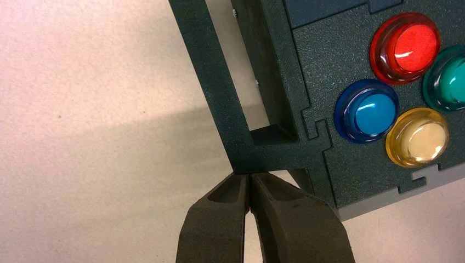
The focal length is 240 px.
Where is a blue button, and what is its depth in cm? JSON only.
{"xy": [367, 112], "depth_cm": 11.2}
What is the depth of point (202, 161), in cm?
21.0
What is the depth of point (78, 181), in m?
0.205
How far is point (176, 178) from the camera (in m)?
0.212
